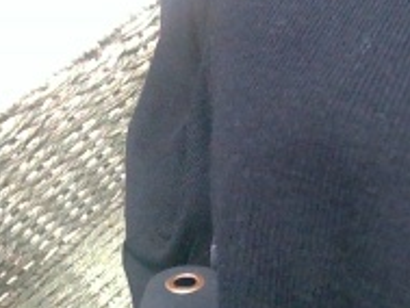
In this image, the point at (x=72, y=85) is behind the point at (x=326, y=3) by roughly 7 in.
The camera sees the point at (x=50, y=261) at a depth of 12 in.
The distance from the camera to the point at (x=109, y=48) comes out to 10 in.
